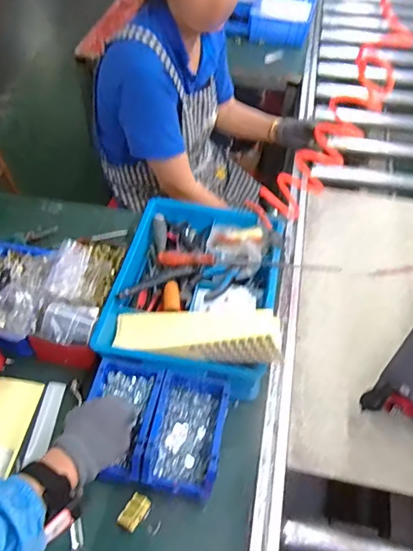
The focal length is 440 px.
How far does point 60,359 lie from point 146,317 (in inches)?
6.31

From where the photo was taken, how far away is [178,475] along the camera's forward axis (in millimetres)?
606

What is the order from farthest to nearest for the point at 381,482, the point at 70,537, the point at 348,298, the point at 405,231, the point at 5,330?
the point at 405,231 > the point at 348,298 > the point at 5,330 > the point at 381,482 > the point at 70,537

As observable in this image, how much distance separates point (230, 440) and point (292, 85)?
1.25 meters

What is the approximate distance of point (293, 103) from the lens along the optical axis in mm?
1538

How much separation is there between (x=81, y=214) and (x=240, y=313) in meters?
0.46

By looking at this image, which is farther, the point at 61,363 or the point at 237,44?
the point at 237,44

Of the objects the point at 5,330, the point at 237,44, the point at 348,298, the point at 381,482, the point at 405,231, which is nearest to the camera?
the point at 381,482

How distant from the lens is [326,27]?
2046 millimetres

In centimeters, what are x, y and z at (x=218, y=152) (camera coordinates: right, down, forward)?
(3.7, -39.0, 143.5)

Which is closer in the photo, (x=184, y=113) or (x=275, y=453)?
(x=275, y=453)

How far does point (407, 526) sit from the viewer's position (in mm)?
814

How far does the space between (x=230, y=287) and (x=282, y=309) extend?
148 millimetres

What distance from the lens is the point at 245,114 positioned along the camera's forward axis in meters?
1.27

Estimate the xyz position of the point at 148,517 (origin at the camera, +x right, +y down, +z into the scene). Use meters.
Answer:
(-0.081, 0.339, 0.589)

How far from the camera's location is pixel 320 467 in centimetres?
66.4

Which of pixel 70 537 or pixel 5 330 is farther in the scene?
pixel 5 330

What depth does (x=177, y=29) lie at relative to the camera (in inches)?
39.35

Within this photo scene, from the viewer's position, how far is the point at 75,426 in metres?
0.53

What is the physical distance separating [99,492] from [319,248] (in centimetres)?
66.1

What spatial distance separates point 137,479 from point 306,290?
503mm

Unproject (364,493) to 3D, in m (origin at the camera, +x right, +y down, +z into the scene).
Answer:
(0.441, 0.611, 1.200)

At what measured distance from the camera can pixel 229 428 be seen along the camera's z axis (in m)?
0.69
